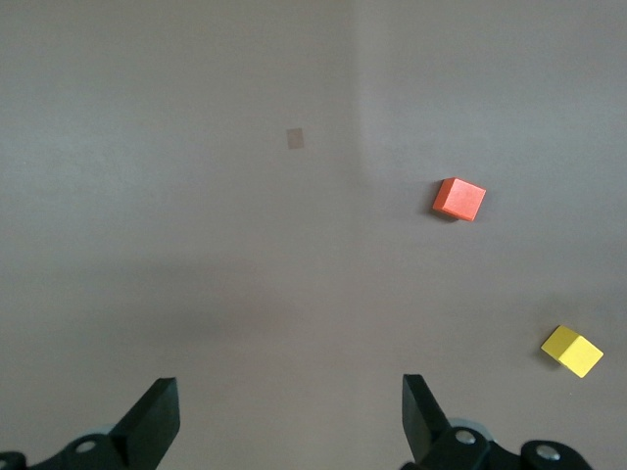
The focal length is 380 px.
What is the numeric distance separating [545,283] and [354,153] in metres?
0.371

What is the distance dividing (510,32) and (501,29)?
0.051 ft

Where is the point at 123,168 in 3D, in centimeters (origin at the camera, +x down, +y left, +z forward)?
(-10.8, 29.4, 57.7)

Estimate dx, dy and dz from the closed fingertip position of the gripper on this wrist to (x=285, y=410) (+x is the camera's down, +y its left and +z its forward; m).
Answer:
(0.221, 0.041, 0.461)

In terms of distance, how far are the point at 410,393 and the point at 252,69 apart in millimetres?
539

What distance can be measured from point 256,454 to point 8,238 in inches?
20.80

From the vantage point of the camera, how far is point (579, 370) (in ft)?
1.859

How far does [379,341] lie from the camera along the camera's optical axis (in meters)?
0.613

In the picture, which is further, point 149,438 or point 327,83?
point 327,83

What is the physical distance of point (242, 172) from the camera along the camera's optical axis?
0.579 m

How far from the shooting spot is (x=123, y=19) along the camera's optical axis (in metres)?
0.552

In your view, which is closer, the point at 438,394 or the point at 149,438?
the point at 149,438

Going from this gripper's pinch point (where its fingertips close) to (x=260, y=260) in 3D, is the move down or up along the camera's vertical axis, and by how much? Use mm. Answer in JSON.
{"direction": "up", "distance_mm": 28}

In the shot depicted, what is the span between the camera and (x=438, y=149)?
57.9 cm

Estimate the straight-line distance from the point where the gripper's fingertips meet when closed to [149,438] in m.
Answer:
0.060

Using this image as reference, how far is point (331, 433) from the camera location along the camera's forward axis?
631 millimetres

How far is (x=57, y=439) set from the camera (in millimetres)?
627

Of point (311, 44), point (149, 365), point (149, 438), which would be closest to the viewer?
point (149, 438)

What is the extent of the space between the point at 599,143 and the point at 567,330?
0.295 metres

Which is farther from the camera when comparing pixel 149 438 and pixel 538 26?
pixel 538 26

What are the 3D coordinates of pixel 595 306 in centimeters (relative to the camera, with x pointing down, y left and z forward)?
(11.0, -45.2, 61.1)

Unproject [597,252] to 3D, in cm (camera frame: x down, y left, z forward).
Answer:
(2.1, -44.8, 60.0)

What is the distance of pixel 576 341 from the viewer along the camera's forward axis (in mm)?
568

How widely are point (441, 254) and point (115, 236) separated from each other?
512mm

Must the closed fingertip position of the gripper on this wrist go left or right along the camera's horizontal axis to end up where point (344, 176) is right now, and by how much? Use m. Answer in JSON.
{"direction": "right", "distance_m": 0.053}

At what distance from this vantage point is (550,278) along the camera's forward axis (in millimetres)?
604

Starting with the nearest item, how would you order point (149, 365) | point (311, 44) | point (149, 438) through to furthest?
point (149, 438)
point (311, 44)
point (149, 365)
